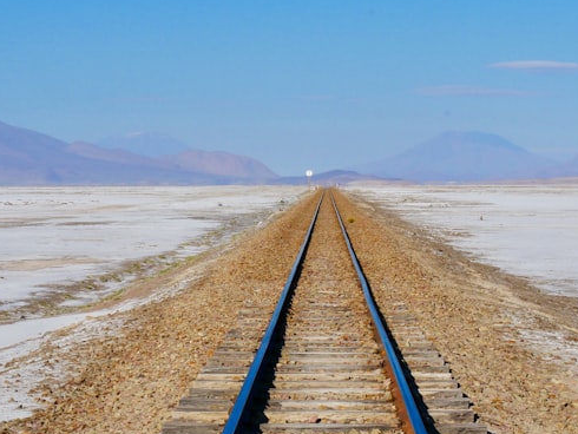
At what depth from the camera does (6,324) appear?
59.4 feet

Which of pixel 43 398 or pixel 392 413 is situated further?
pixel 43 398

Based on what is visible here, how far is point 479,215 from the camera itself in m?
62.0

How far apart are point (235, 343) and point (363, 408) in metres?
3.48

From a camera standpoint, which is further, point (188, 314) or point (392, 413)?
point (188, 314)

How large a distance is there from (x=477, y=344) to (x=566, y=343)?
1795 mm

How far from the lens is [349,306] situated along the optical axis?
16.0 metres

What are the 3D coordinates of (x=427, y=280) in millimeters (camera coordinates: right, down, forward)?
(2646, 1211, 20986)

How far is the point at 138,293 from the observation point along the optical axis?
22853mm

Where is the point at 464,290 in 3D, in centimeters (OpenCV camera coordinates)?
(323, 137, 2031)

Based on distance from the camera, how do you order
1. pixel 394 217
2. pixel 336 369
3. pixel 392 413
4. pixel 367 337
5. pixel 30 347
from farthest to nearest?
1. pixel 394 217
2. pixel 30 347
3. pixel 367 337
4. pixel 336 369
5. pixel 392 413

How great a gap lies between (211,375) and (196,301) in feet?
25.1

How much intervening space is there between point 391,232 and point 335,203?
38.3 m

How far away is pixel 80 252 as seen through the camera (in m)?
34.1

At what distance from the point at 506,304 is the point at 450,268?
269 inches

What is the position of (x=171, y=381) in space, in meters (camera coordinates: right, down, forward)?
(-1.18, 1.66, 10.95)

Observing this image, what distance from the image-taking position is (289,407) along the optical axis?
9023 millimetres

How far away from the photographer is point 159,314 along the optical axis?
17242 mm

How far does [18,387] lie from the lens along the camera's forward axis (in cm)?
1161

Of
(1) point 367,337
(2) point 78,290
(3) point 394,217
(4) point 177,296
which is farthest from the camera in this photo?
(3) point 394,217

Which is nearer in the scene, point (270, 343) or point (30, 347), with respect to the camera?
point (270, 343)

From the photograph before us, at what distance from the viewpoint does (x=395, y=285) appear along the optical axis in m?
19.4

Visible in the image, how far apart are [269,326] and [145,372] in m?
1.83
